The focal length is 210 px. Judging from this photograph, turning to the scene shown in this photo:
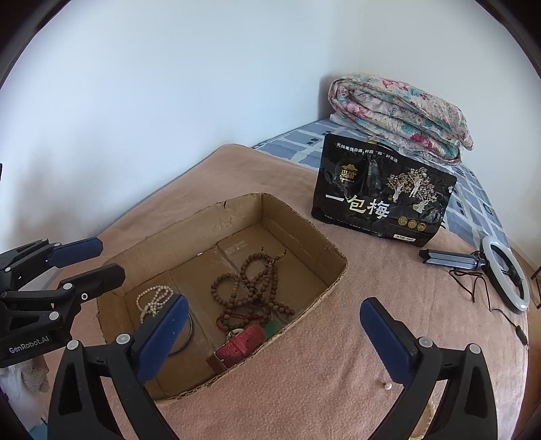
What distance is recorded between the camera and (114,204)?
32.0cm

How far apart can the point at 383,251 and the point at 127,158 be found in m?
0.492

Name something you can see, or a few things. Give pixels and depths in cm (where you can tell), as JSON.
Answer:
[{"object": "shallow cardboard box", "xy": [237, 210], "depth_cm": 29.1}, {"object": "white pearl necklace", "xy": [154, 300]}, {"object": "black snack bag", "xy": [382, 196], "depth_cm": 29.6}, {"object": "red watch strap", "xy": [238, 349], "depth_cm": 15.0}, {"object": "folded floral quilt", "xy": [399, 115], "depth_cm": 69.8}, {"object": "small pearl earring", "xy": [386, 385], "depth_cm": 16.4}]

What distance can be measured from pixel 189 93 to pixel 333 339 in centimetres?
50.8

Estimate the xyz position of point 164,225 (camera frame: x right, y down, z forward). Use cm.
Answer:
(-18.5, -1.7, 32.3)

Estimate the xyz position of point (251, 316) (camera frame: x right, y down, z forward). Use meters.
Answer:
(-0.024, 0.092, 0.222)

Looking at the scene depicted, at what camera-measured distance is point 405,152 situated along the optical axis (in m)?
0.744

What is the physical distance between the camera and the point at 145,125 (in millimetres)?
303

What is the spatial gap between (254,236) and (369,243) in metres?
0.190

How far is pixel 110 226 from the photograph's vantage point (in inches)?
12.10

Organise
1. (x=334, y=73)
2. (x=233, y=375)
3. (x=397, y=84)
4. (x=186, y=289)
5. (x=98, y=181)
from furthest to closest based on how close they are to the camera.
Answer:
(x=334, y=73)
(x=397, y=84)
(x=98, y=181)
(x=186, y=289)
(x=233, y=375)

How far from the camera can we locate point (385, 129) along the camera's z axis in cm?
77.4

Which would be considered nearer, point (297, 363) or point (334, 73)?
point (297, 363)

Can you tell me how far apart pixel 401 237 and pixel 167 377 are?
1.316ft

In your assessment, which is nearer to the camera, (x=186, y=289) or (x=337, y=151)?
(x=186, y=289)

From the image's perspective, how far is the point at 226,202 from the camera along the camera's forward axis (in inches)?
10.79

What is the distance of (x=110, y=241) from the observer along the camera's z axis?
285 millimetres

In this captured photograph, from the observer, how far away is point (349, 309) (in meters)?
0.240
